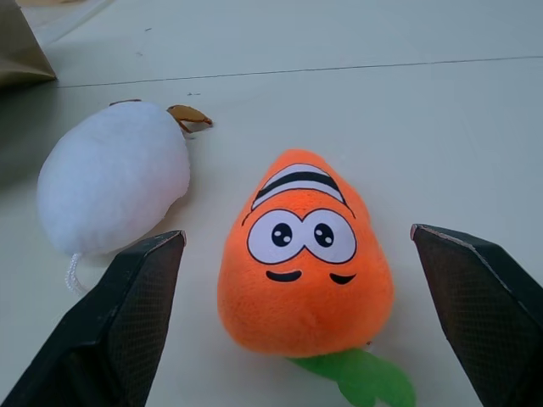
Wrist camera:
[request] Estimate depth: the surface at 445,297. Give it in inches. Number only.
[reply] 3.4
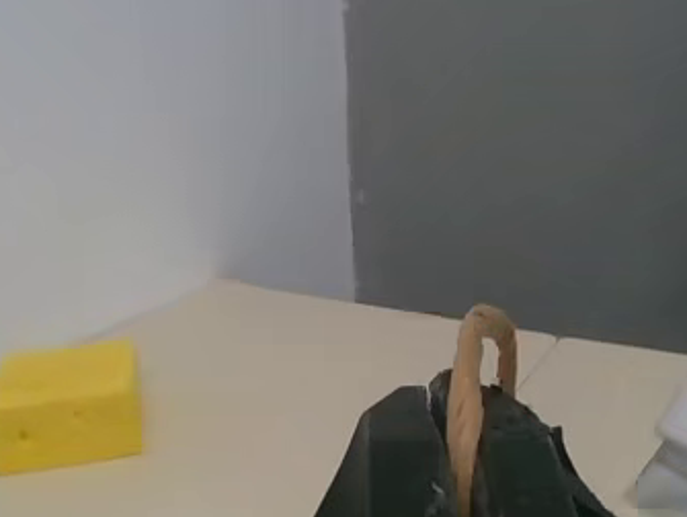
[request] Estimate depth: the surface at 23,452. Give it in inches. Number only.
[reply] 21.5
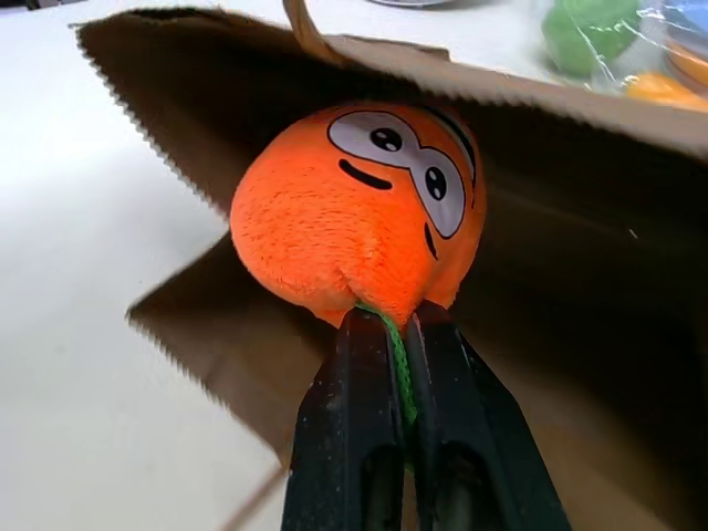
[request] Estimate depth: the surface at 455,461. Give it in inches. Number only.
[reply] 2.4
